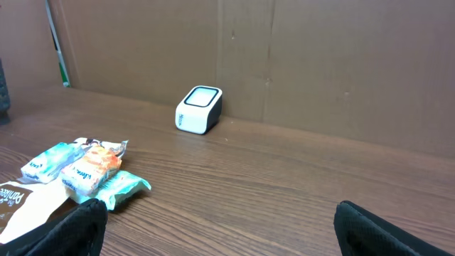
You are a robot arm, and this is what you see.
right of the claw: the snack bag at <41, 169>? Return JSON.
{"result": false}
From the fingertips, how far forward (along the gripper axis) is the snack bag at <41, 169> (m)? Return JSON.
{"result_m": 0.207}
